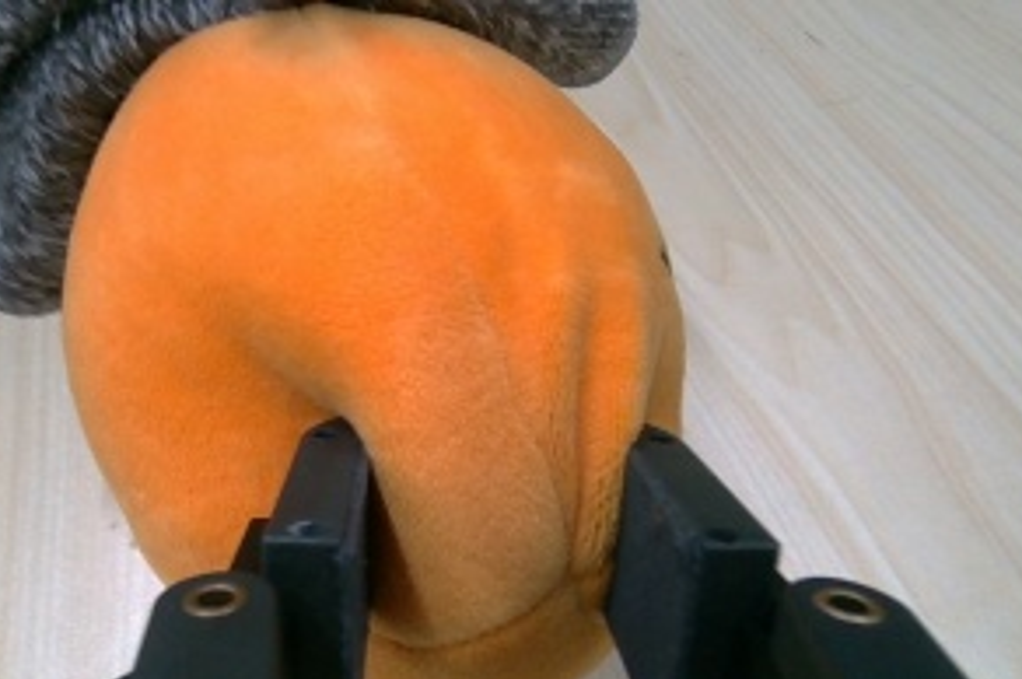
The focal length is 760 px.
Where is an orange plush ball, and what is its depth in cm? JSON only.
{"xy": [365, 246], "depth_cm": 8.6}
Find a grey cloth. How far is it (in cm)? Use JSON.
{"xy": [29, 61], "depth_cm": 13.3}
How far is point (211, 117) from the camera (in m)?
0.09
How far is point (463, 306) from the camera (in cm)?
8.7
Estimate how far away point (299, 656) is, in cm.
7.3
